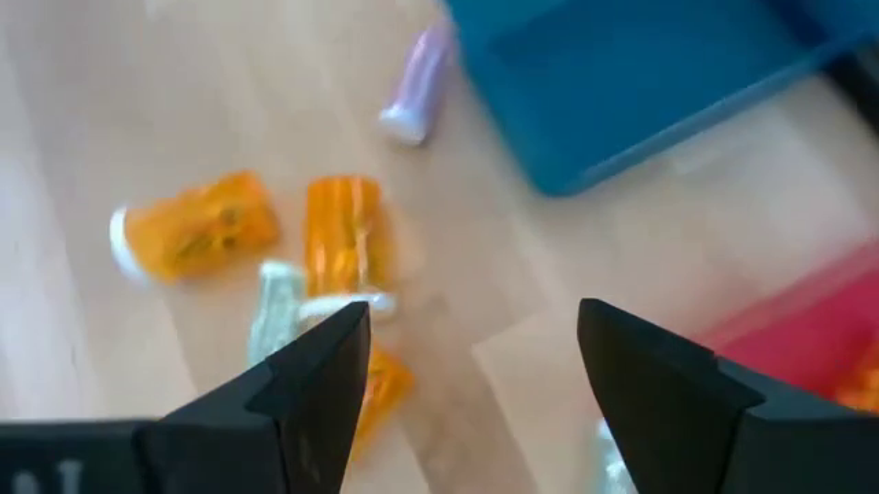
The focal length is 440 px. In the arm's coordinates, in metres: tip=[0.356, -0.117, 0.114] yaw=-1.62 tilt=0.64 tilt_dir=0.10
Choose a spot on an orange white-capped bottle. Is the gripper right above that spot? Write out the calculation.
Orange white-capped bottle: at (179, 238)
Going straight down, the gripper lands at: (486, 346)
Gap right in the picture ≈ -0.154 m
Gap up in the picture ≈ 0.052 m
Picture right, in the arm's axes = (cos(yaw), sin(yaw)) = (cos(-1.62), sin(-1.62)) = (-0.049, -0.999)
Picture up, in the arm's axes = (-sin(yaw), cos(yaw)) = (0.999, -0.049)
Move = gap right * picture right + gap up * picture up = -0.154 * (-0.049, -0.999) + 0.052 * (0.999, -0.049) = (0.059, 0.151) m
Goal = tip + move = (0.356, -0.117) + (0.059, 0.151) = (0.415, 0.034) m
Distance to move = sqrt(0.059^2 + 0.151^2) = 0.162 m
Lined up (within 0.02 m)? 0.162 >= 0.02, so no
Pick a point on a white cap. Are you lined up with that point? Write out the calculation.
White cap: at (404, 124)
Going straight down, the gripper lands at: (486, 346)
Gap right in the picture ≈ -0.044 m
Gap up in the picture ≈ 0.122 m
Picture right, in the arm's axes = (cos(yaw), sin(yaw)) = (cos(-1.62), sin(-1.62)) = (-0.049, -0.999)
Picture up, in the arm's axes = (-sin(yaw), cos(yaw)) = (0.999, -0.049)
Move = gap right * picture right + gap up * picture up = -0.044 * (-0.049, -0.999) + 0.122 * (0.999, -0.049) = (0.124, 0.038) m
Goal = tip + move = (0.356, -0.117) + (0.124, 0.038) = (0.480, -0.079) m
Distance to move = sqrt(0.124^2 + 0.038^2) = 0.130 m
Lined up (within 0.02 m)? 0.130 >= 0.02, so no
